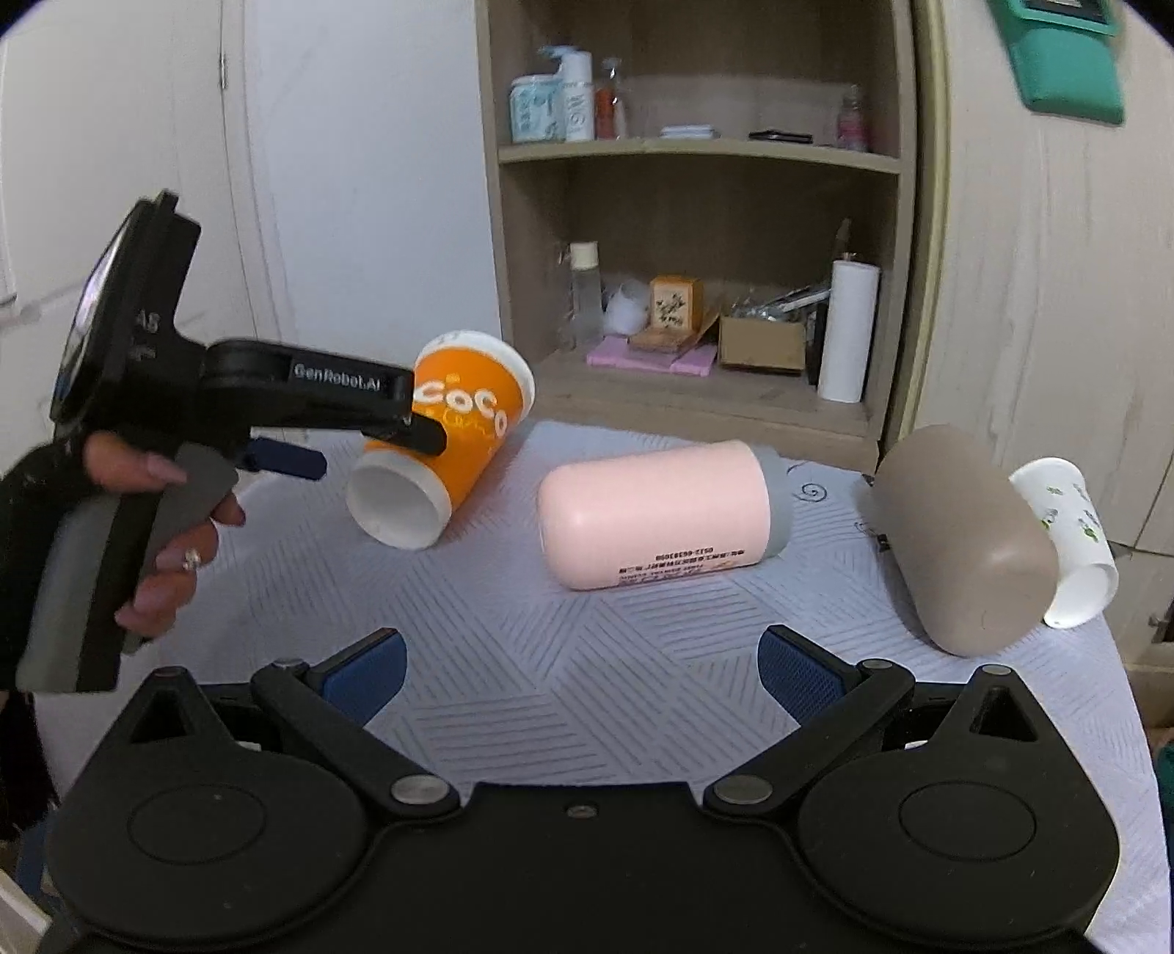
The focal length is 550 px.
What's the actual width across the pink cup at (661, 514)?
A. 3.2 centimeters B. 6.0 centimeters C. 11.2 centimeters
B.
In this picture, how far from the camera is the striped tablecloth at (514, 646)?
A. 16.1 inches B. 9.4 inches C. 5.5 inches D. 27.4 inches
B.
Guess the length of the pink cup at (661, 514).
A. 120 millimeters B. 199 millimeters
A.
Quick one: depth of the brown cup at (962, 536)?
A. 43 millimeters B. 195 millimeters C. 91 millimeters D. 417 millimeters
B.
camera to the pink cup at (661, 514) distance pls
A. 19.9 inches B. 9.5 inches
B.
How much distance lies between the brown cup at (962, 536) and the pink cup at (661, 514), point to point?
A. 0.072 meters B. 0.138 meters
B.
